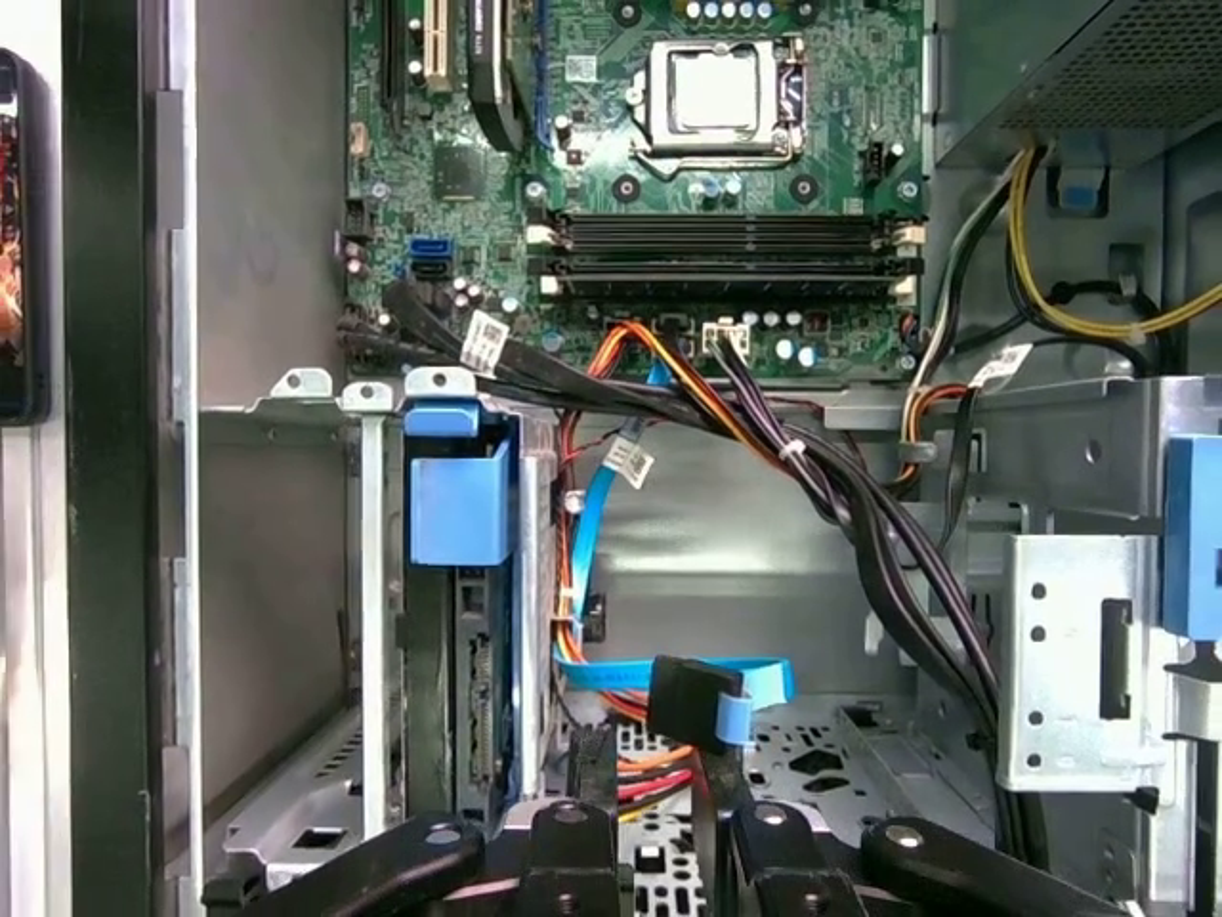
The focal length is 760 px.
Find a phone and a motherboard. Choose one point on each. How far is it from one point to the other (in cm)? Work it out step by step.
Phone: at (23, 306), depth ≈ 33.7 cm
Motherboard: at (690, 167), depth ≈ 31.8 cm
Difference across the image ≈ 30.4 cm
Depth difference = 33.7 − 31.8 = 1.9 cm
Straight-line distance = √(difference across the image² + depth difference²) = √(30.4² + 1.9²) = 30.5 cm
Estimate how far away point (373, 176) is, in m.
0.323
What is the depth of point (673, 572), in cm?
34.1
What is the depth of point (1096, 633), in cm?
17.5
